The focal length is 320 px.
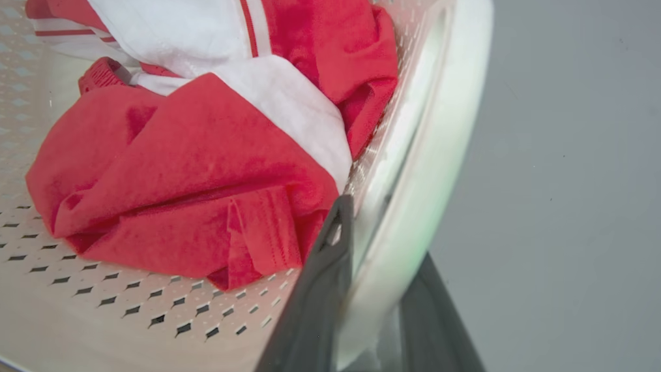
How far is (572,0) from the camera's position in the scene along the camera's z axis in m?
0.402

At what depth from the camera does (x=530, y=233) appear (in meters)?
0.395

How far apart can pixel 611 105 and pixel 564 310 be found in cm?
28.3

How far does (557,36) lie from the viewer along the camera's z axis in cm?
40.5

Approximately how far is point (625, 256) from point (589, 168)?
0.410ft

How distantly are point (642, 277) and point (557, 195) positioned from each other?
6.15 inches

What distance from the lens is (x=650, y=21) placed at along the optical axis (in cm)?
39.1

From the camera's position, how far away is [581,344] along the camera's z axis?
381 mm

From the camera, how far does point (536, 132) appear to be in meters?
0.406

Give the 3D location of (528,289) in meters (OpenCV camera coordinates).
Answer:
(0.255, 0.134, 0.392)

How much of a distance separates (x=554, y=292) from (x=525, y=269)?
0.050 meters

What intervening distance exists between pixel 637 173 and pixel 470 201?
0.235 meters

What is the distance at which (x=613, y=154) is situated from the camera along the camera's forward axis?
0.392 metres

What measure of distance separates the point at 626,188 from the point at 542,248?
0.142m

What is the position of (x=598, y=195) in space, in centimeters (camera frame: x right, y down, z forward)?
(35.6, 1.3, 39.1)

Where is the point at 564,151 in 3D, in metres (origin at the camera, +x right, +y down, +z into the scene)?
(0.313, -0.047, 0.399)

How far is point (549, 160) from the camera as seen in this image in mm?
401

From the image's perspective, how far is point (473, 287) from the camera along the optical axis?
1.303ft
